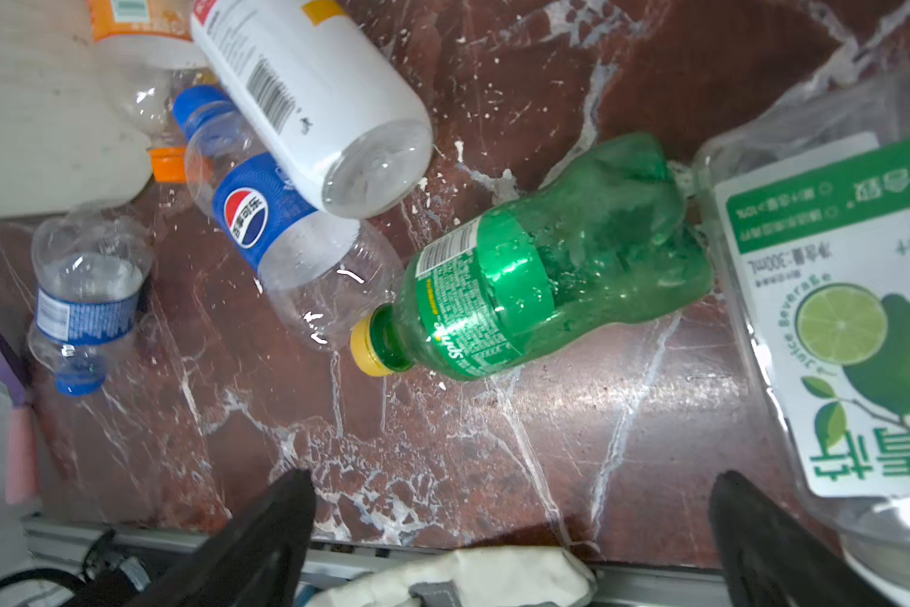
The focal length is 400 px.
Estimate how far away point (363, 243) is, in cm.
19.9
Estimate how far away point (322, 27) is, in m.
0.17
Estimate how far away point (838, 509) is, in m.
0.13
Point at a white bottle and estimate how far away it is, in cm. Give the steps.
Location: (339, 119)
Opposite edges: (230, 96), (344, 14)
Size in pixels = √((344 − 230)² + (96 − 14)²) = 140 px
True size ≈ 5.9 cm
Depth = focal length × true size / size in pixels = 400 × 5.9 / 140 = 16.9 cm
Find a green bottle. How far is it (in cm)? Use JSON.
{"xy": [582, 256], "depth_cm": 13.2}
